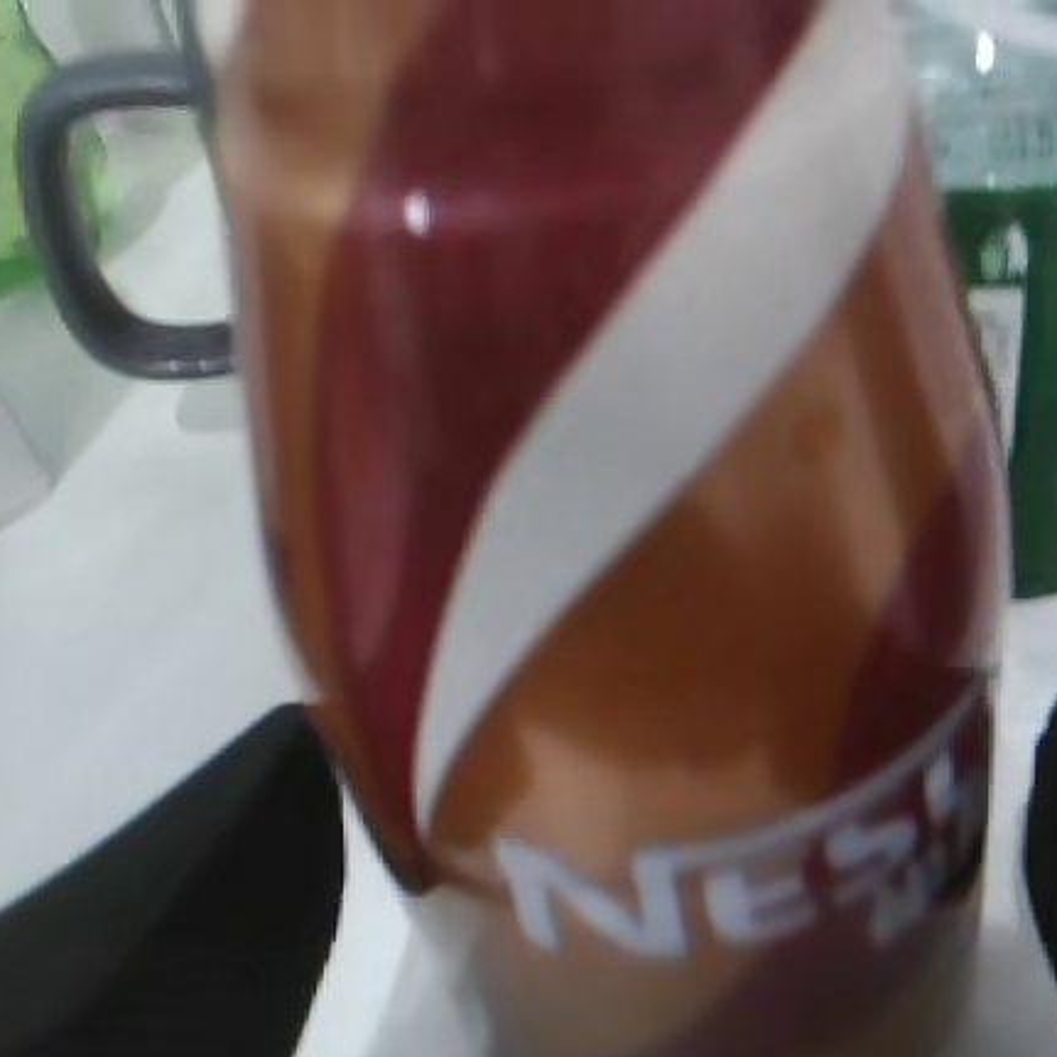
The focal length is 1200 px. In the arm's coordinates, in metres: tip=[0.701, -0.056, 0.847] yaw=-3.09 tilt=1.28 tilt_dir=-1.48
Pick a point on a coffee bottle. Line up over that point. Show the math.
Coffee bottle: at (646, 565)
Going straight down, the gripper lands at: (724, 974)
Offset right in the image ≈ 0.003 m
Offset up in the image ≈ -0.019 m, after correcting for the viewing angle (in raw pixels, the point is above the landing spot)
Image right, in the arm's axes = (cos(yaw), sin(yaw)) = (cos(-3.09), sin(-3.09)) = (-0.999, -0.052)
Image up, in the arm's axes = (-sin(yaw), cos(yaw)) = (0.052, -0.999)
Move = offset right × image right + offset up × image up = 0.003 × (-0.999, -0.052) + (-0.019) × (0.052, -0.999) = (-0.004, 0.019) m
Goal = tip + move = (0.701, -0.056) + (-0.004, 0.019) = (0.697, -0.037) m
Length of the move = √((-0.004)² + 0.019²) = 0.019 m
Lined up before moving (within 0.02 m)? 0.019 < 0.02, so yes
